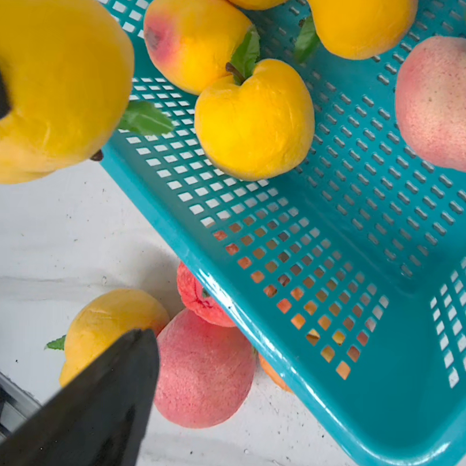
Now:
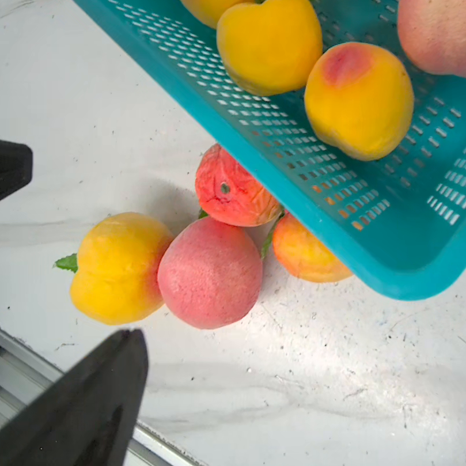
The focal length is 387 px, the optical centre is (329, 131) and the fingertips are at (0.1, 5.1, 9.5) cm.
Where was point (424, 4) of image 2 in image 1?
[424, 101]
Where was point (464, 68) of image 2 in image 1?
out of view
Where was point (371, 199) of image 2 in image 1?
[370, 299]
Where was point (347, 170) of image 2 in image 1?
[343, 261]
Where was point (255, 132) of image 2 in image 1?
[231, 247]
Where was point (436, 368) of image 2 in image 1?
out of view
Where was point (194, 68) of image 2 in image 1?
[167, 164]
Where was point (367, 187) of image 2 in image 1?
[365, 281]
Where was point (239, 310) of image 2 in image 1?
[228, 411]
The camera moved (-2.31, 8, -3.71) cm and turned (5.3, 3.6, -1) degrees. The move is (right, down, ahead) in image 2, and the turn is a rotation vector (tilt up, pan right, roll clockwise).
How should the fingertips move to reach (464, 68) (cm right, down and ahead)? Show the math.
Match in image 1: out of view, so can't triangulate
Estimated depth ≈ 25.6 cm
Right of the camera ≈ 8.9 cm
Down from the camera ≈ -3.9 cm
Offset = (right, down, depth) − fingertips = (8.9, -3.9, 25.6) − (0.1, 5.1, 9.5) = (8.8, -9.0, 16.1) cm
Between the fingers? no
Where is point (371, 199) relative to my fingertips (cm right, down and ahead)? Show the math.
Match in image 1: (370, 299)
Lens distortion: small
Without the rotation = (370, 299) rotated by (-5.3, -3.6, 1) degrees = (343, 343)
Disparity in y = 343 − 199 = 144 px
Pixels from centre = 343 − 131 = 212 px
Depth = (focal length × move down − pixels from centre × move ahead) ÷ disparity = (387 × 8 − 212 × (-3.71)) ÷ 144 = (3096 − (-786.52)) ÷ 144 = 3882.52 ÷ 144 = 27.0 cm
Right of the camera ≈ 2.9 cm
Down from the camera ≈ 4.4 cm
Offset = (right, down, depth) − fingertips = (2.9, 4.4, 27.0) − (0.1, 5.1, 9.5) = (2.8, -0.7, 17.5) cm
Between the fingers? no
